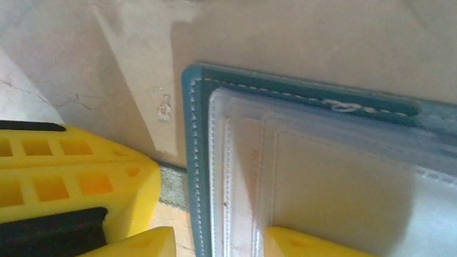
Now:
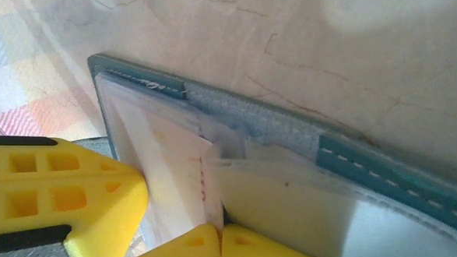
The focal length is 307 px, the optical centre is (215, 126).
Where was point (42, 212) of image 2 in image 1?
moved
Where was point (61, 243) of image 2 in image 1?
moved
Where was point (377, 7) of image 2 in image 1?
out of view
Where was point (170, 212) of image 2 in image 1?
out of view
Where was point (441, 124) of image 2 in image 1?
out of view
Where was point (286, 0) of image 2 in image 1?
out of view
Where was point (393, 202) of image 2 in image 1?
out of view
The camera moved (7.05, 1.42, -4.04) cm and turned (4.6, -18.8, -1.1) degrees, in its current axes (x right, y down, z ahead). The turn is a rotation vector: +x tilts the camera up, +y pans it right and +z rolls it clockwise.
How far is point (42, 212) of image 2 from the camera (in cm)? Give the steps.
Match in image 1: it moved, so can't triangulate
Depth by eye ≈ 8.5 cm
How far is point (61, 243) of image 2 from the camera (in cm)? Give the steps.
Match in image 1: it moved, so can't triangulate
Depth by eye ≈ 7.9 cm
